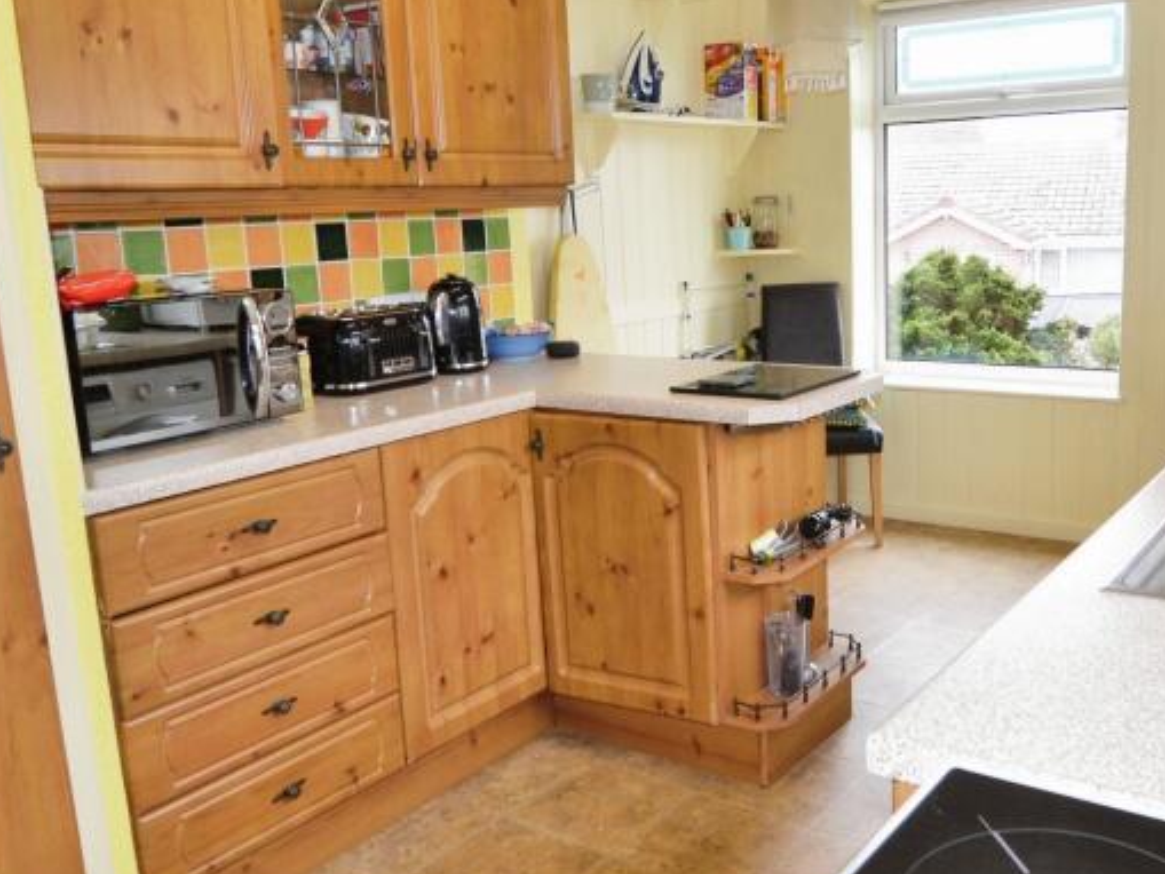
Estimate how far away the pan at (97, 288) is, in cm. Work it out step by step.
Opposite edges: (57, 291), (138, 287)
Real size: about 15.7 cm
Apparent size = sqrt((138 - 57)^2 + (291 - 287)^2) = 81 px
Focal length: about 1040 px
Distance = focal length * real size / apparent size = 1040 * 15.7 / 81 = 201.6 cm
